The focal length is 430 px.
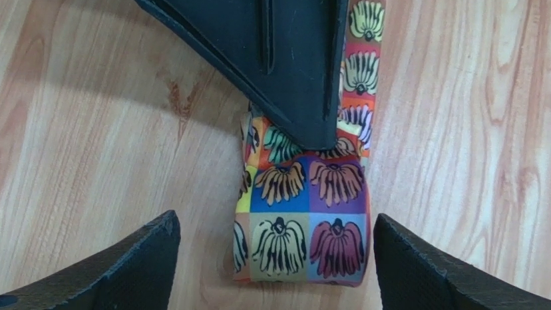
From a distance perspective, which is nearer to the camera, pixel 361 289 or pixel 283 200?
pixel 283 200

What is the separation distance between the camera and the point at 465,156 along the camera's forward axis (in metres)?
0.178

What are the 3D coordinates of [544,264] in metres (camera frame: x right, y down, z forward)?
(0.108, 0.044, 0.171)

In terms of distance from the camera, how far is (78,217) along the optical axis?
0.162m

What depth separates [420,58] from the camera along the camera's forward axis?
18.5 cm

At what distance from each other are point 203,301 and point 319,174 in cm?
6.7

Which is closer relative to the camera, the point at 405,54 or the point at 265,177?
the point at 265,177

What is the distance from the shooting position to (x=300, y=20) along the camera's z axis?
0.133 m

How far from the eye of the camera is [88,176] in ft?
0.543

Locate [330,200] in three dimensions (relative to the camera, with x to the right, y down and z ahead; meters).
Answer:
(0.017, 0.014, 0.130)

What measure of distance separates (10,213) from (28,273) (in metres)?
0.023

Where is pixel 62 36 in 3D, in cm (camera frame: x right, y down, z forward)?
(-8.6, -4.8, 17.6)

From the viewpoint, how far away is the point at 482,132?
0.181 meters

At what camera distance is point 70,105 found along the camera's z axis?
0.560 ft

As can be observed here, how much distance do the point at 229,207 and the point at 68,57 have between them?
8.9 cm

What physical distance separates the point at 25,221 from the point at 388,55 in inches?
6.24

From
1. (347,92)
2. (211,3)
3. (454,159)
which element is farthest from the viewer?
(454,159)

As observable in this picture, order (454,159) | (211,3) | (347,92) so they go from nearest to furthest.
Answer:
1. (211,3)
2. (347,92)
3. (454,159)

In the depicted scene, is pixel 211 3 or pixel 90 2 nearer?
pixel 211 3

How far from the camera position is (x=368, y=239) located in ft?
0.418

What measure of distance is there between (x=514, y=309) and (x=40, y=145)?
0.165m

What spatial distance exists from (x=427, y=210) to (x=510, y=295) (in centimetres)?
9.2

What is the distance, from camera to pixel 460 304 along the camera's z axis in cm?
7.9
